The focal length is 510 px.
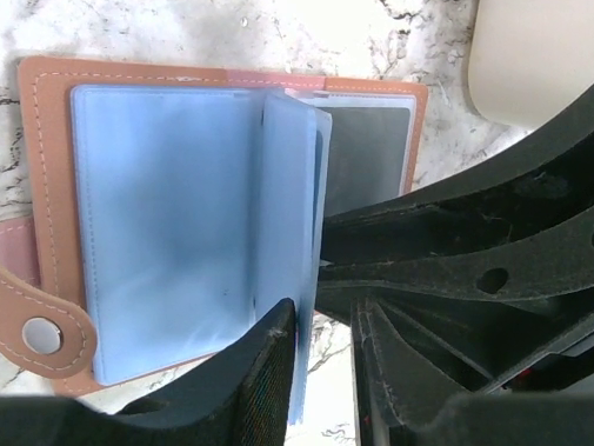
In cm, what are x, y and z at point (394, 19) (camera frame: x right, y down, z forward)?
(4.1, -8.5, 21.3)

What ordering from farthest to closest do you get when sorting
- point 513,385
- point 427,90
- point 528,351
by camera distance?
1. point 427,90
2. point 513,385
3. point 528,351

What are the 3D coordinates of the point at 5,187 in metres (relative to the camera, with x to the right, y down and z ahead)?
(-0.077, -0.009, 0.144)

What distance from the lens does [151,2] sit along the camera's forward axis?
152mm

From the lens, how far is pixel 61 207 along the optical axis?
149mm

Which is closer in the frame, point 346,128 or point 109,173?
point 109,173

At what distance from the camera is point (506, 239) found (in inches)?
6.79

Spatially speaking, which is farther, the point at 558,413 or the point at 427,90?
the point at 427,90

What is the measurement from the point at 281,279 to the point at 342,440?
158 mm

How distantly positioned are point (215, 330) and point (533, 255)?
0.117 m

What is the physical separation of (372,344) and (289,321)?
28mm

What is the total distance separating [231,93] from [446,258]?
0.086 metres

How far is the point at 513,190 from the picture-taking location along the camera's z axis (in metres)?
0.157

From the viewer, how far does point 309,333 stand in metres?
0.149

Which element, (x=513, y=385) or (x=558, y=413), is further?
(x=513, y=385)

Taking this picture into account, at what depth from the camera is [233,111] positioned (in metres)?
0.171

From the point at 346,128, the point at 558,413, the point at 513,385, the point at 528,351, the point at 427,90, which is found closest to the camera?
the point at 558,413

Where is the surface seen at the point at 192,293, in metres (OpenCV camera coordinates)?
(-0.036, 0.025, 0.182)

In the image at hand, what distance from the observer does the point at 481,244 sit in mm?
177

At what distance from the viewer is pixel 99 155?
5.91 inches

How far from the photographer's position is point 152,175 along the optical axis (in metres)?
0.161

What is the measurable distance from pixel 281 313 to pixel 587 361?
0.090m
